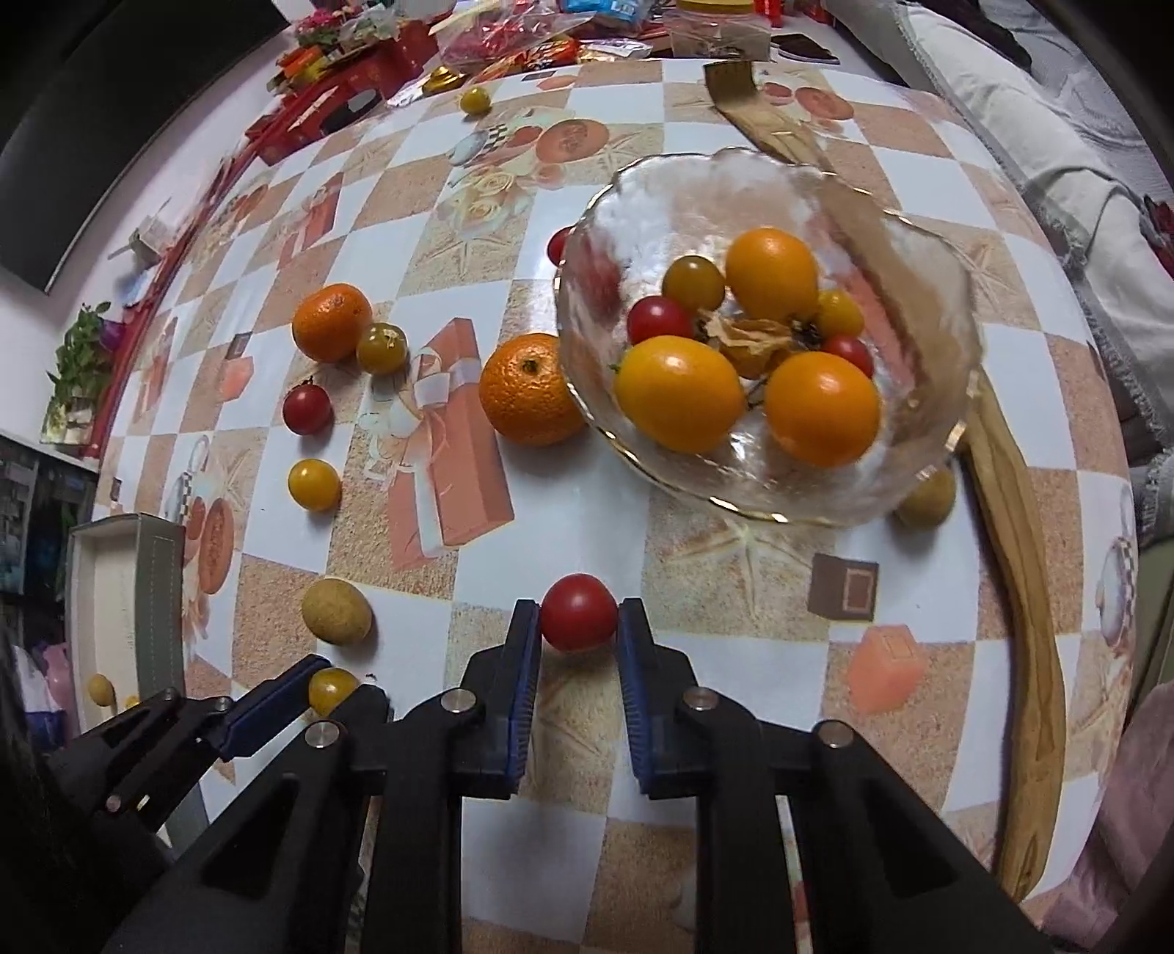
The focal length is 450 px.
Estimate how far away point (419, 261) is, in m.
0.194
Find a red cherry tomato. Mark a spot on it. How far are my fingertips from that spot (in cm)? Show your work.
Where the fingertips would meet: pixel (579, 625), depth: about 12.9 cm
Red cherry tomato: pixel (577, 617), depth: about 11.5 cm
Forward = object depth - fingertip depth = 11.5 - 12.9 = -1.4 cm
Right of the fingertips: about -0.1 cm
Down from the fingertips: about -0.6 cm
Distance = sqrt(forward^2 + right^2 + down^2) = sqrt((-1.4)^2 + (-0.1)^2 + (-0.6)^2) = 1.5 cm
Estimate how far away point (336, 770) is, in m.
0.058
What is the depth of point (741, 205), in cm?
12.6
